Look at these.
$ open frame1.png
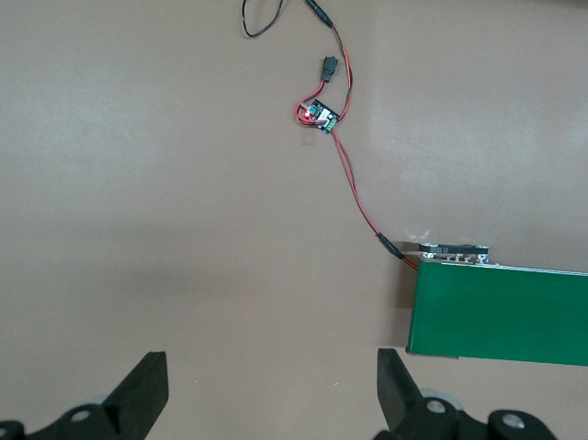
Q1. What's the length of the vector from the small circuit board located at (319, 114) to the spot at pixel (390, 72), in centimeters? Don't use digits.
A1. fourteen centimetres

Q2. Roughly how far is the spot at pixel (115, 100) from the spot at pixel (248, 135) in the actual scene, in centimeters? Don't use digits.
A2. twenty-two centimetres

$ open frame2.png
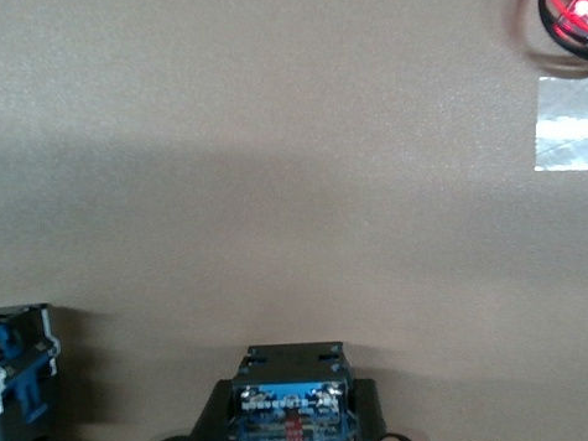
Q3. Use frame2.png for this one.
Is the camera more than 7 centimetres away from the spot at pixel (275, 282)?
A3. yes

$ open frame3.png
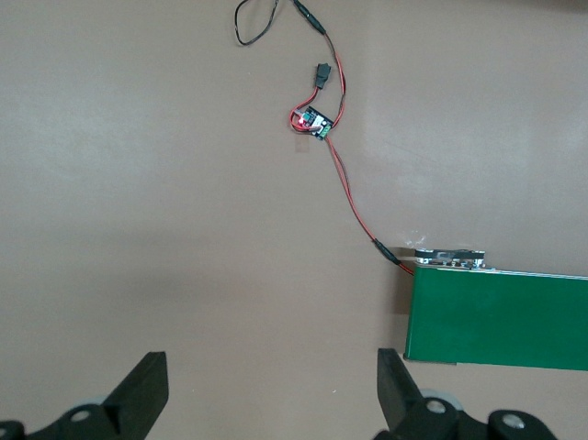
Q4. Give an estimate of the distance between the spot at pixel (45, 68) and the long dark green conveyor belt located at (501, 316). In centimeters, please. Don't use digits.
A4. eighty-two centimetres

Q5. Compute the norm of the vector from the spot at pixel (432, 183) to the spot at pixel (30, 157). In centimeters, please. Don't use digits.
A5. sixty-seven centimetres

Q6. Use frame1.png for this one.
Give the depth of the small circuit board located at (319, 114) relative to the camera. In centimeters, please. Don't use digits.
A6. fifty-seven centimetres

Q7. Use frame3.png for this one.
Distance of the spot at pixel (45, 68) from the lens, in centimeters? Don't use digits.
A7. fifty-seven centimetres

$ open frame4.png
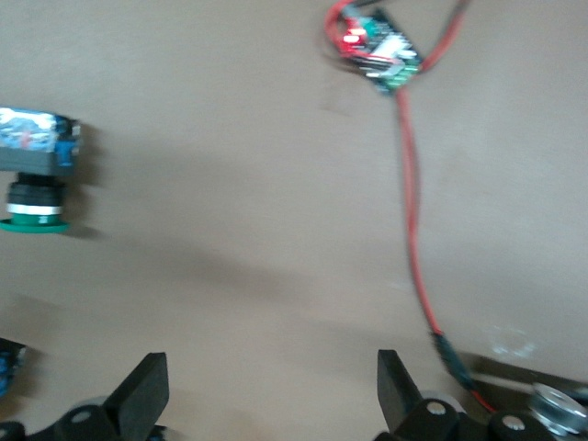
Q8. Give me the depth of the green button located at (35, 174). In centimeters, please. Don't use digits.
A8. twenty-three centimetres

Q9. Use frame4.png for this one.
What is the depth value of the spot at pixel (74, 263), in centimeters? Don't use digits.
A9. twenty-six centimetres

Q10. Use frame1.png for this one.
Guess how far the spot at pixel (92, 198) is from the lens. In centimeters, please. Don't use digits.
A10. fifty-nine centimetres

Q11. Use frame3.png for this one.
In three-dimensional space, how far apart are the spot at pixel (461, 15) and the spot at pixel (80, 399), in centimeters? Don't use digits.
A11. ninety-two centimetres

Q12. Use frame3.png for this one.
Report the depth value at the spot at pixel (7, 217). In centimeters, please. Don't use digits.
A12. fifty-nine centimetres

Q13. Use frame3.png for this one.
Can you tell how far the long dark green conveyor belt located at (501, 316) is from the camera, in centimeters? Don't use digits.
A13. fifty-five centimetres

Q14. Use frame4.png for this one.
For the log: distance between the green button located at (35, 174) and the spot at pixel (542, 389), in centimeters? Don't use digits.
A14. thirty-seven centimetres

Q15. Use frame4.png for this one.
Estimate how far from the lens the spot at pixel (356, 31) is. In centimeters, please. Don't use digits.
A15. twenty-three centimetres

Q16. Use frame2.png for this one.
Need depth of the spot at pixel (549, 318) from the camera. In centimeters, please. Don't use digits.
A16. sixteen centimetres

